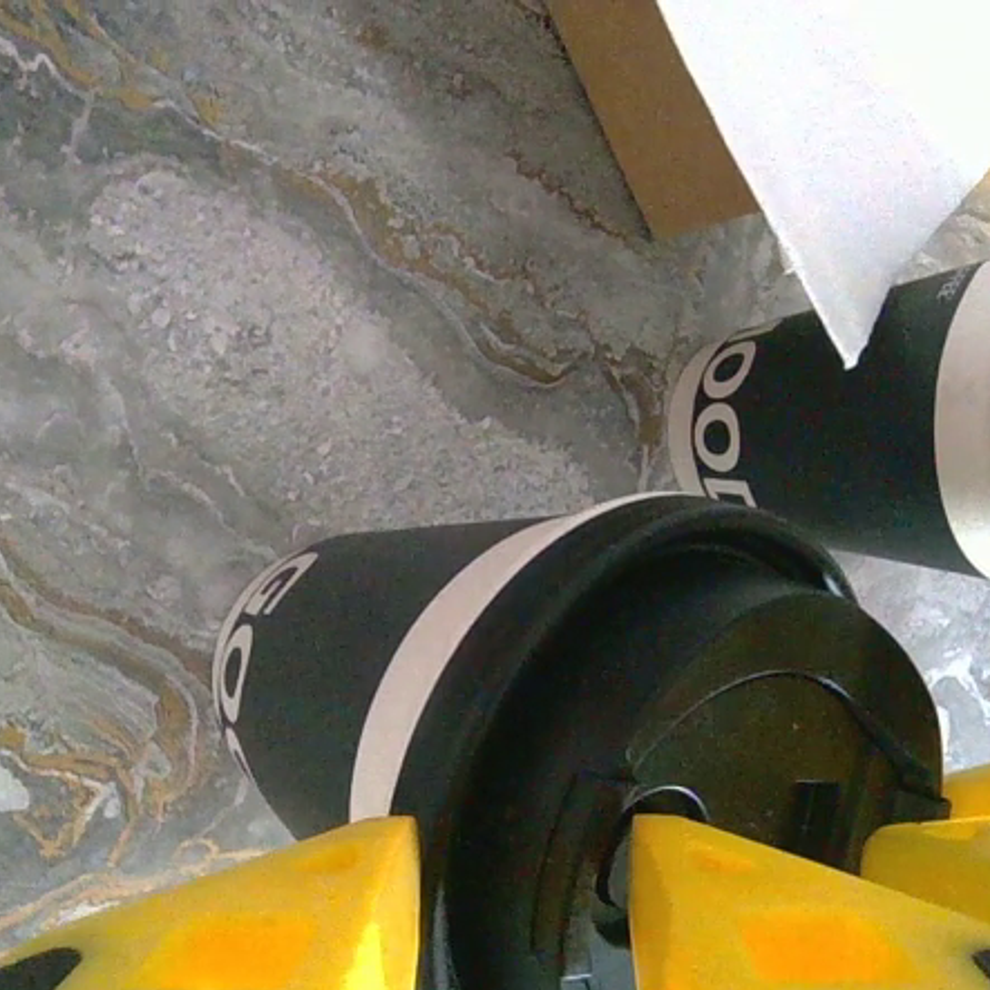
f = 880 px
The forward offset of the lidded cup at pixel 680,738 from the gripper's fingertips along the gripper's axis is 1 centimeter.
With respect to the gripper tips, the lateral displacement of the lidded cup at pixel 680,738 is 2 centimeters right.
